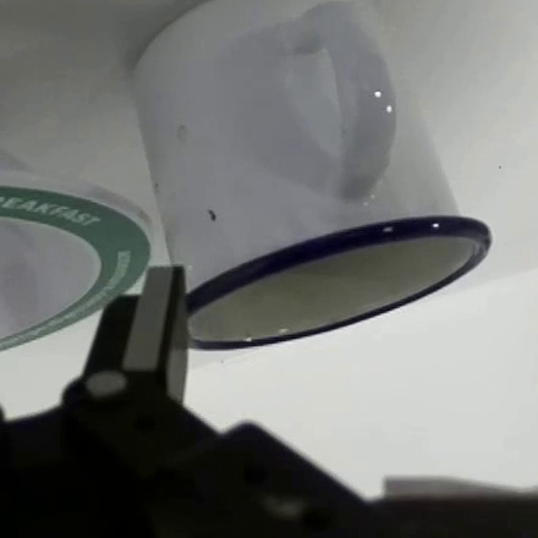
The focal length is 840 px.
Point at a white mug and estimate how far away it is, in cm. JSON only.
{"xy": [320, 234], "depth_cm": 19.5}
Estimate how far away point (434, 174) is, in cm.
20.3
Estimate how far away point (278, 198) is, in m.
0.202
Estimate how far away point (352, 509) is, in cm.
8.4
